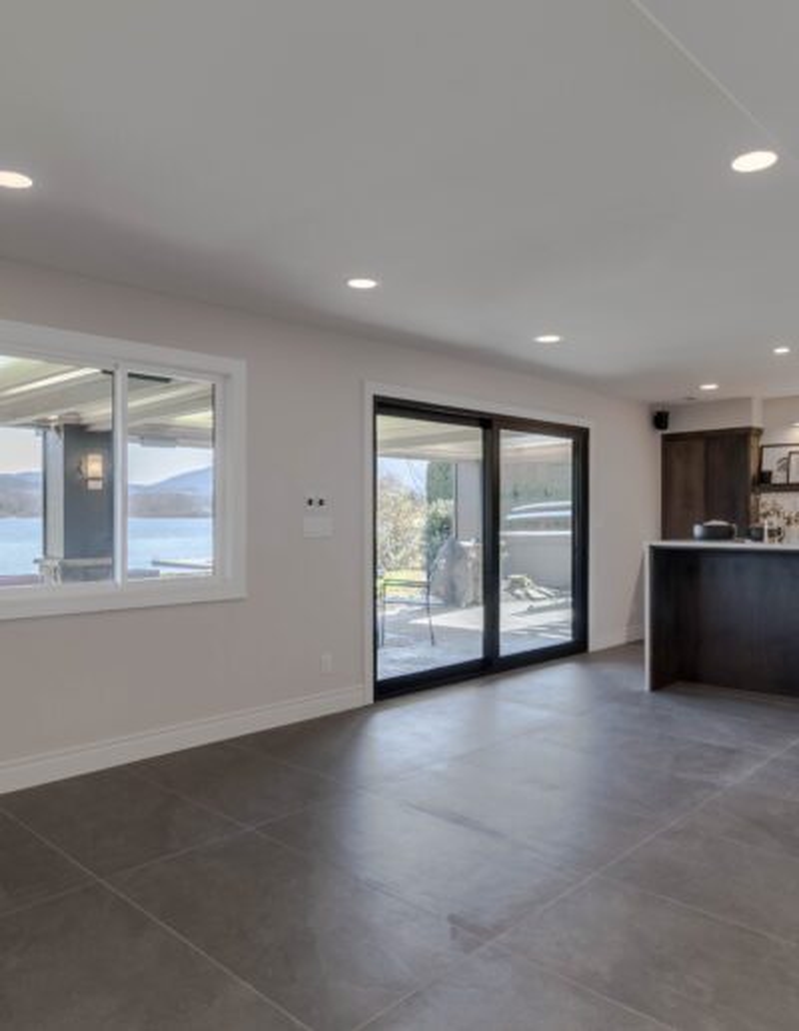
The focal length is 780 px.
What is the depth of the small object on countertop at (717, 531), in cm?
587.5
